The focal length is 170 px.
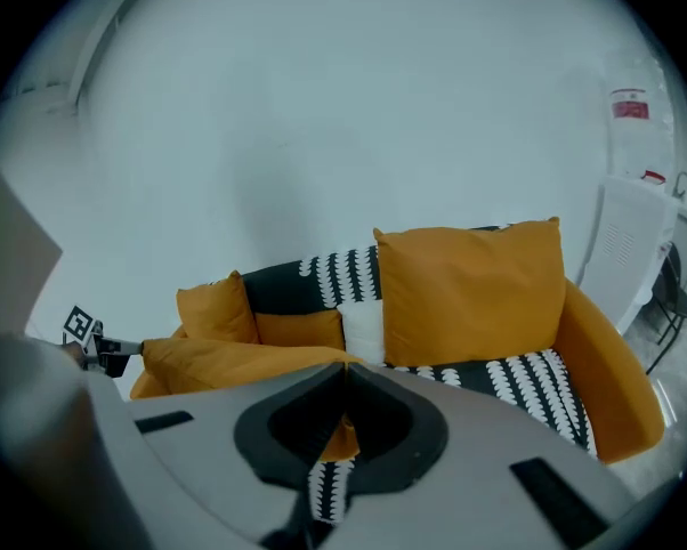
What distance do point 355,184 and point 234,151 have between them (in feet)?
1.38

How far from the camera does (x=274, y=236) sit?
23.15 inches

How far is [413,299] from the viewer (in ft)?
1.20

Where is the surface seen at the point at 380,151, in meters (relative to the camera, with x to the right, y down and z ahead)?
(0.098, -0.334, 0.398)

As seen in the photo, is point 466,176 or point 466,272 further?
point 466,176

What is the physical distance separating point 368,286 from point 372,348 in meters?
0.19

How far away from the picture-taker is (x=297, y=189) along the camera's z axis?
0.49 metres

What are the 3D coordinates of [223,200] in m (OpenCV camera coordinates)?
(-0.449, -0.278, 0.537)

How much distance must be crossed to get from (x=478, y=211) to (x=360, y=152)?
1.291ft

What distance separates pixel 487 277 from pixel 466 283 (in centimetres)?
5.0

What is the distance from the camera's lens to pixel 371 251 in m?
0.52

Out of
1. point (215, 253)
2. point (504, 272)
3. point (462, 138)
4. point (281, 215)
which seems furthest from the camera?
point (215, 253)

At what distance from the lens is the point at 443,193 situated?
42.4 centimetres

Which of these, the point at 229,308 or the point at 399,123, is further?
the point at 229,308

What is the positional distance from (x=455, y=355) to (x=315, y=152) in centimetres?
66.0

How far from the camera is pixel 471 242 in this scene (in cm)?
32.0

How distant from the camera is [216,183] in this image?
0.50 metres

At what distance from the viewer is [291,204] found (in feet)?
1.71

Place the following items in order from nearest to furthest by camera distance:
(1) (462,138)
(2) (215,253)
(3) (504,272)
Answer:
1. (3) (504,272)
2. (1) (462,138)
3. (2) (215,253)

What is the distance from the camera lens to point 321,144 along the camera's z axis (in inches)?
16.19

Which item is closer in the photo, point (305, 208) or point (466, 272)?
point (466, 272)

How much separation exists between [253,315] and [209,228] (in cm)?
41.4

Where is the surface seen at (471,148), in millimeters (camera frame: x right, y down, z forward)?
(349, -348, 339)
